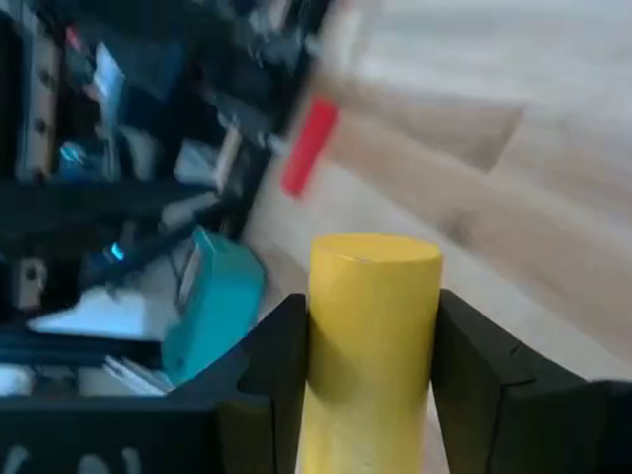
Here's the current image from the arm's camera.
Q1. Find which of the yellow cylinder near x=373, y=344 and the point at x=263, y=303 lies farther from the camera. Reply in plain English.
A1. Between the yellow cylinder near x=373, y=344 and the point at x=263, y=303, the object deeper in the scene is the point at x=263, y=303.

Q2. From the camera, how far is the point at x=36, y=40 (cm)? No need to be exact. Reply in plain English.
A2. From the lens, the point at x=36, y=40 is about 17 cm away.

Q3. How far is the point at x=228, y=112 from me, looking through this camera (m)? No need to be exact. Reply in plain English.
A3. In camera coordinates, the point at x=228, y=112 has a depth of 0.49 m.

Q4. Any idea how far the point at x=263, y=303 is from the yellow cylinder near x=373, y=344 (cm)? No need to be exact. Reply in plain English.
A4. The direct distance between the point at x=263, y=303 and the yellow cylinder near x=373, y=344 works out to 35 cm.

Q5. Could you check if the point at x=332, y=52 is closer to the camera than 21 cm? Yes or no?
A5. no

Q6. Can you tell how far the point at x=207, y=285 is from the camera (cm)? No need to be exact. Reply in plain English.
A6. The depth of the point at x=207, y=285 is 40 cm.

